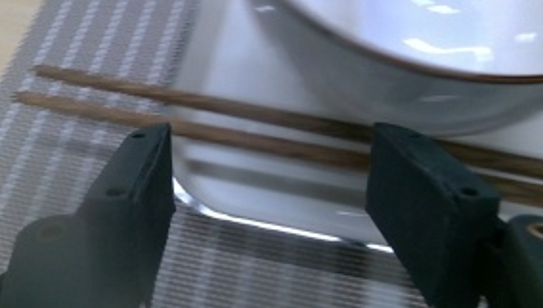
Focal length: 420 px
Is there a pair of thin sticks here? Yes, two brown ones.
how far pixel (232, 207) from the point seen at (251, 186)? ~0.010 meters
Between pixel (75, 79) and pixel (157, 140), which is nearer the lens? pixel (157, 140)
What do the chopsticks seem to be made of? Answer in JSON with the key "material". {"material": "wood"}
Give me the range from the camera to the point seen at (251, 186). ~0.144 meters
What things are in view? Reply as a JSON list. ["two brown sticks", "white bowl with a brown rim", "white tray or plate", "grey woven mat", "dark gripper fingers"]
